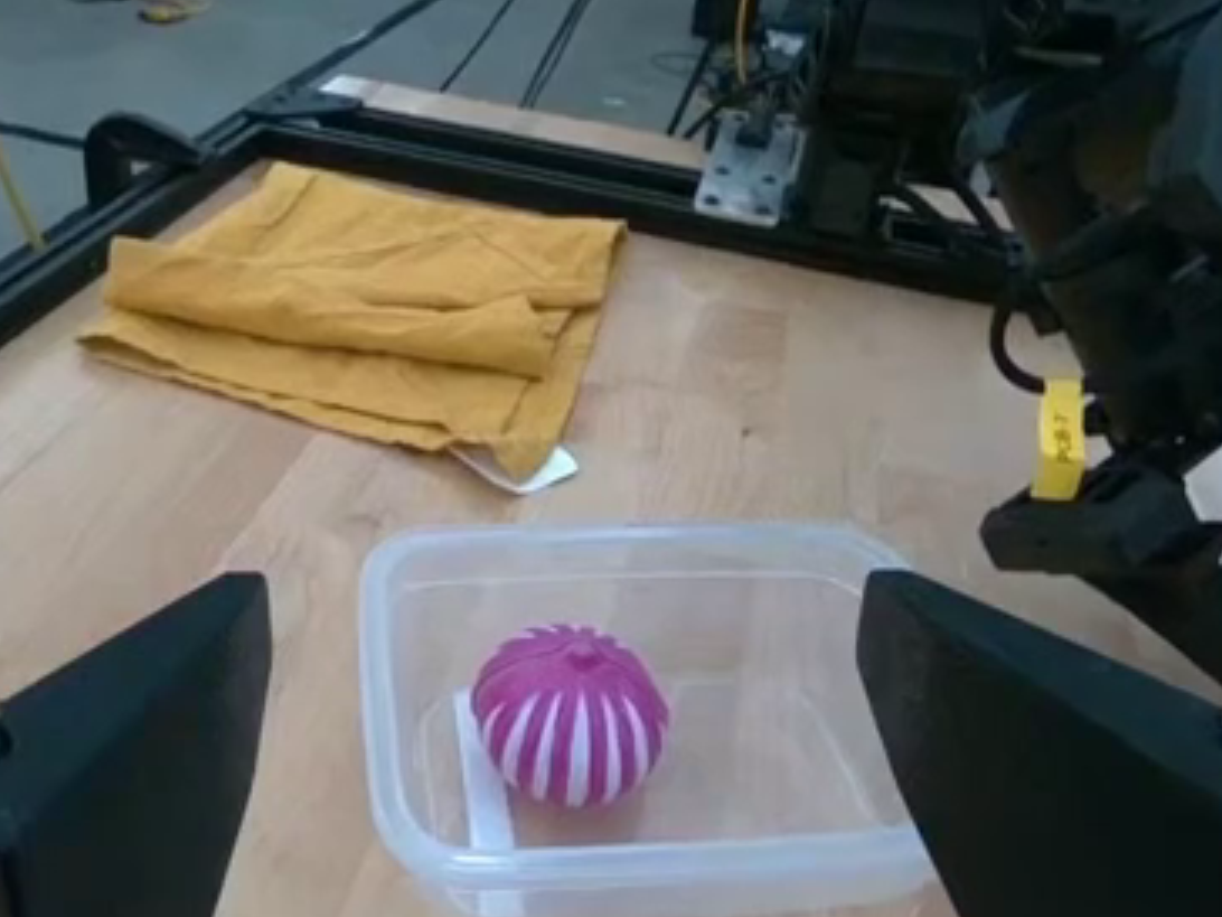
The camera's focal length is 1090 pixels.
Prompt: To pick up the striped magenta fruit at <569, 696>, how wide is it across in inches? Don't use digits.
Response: Two inches

